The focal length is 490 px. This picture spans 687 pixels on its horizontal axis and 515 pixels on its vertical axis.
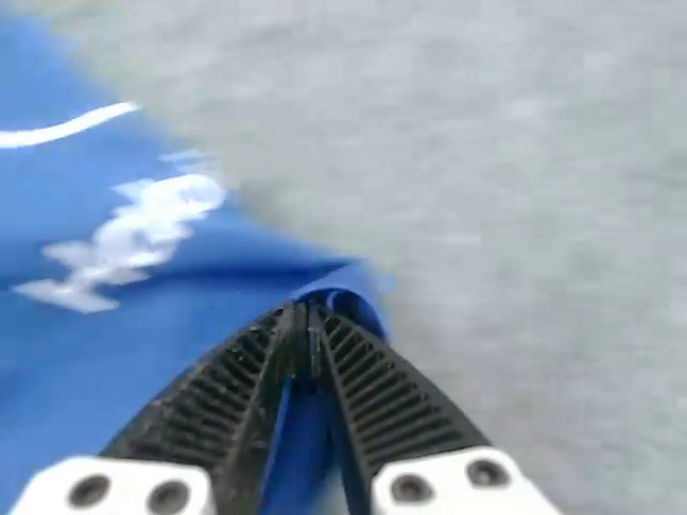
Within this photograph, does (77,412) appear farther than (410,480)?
Yes

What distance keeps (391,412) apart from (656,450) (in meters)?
0.157

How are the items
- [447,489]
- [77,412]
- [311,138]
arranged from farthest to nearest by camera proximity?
[311,138], [77,412], [447,489]

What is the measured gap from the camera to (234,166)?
0.165 meters

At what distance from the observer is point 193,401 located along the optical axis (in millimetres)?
93

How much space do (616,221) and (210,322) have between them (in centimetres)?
15.8

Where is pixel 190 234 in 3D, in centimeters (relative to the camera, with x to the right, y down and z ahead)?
(-4.5, -0.5, 15.1)

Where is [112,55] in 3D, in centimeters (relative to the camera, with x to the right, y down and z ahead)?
(-7.4, -6.4, 16.1)

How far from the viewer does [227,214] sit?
6.32 inches

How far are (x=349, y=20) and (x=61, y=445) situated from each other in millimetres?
167

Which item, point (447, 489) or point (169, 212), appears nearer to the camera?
point (447, 489)

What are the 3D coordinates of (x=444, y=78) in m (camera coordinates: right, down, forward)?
(0.040, -0.064, 0.183)

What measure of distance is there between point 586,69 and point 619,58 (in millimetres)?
17

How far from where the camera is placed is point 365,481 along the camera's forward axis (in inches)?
3.14

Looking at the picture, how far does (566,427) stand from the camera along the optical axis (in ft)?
0.598

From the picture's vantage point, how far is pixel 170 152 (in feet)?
0.529

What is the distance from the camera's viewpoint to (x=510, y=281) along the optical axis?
182 mm

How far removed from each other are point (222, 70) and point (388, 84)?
0.193 feet

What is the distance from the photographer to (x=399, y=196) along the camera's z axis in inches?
6.94

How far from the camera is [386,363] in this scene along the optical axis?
0.347 ft

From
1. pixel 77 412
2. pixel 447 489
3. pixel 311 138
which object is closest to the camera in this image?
pixel 447 489

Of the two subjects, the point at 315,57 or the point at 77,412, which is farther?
the point at 315,57

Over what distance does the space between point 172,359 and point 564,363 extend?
0.460 feet
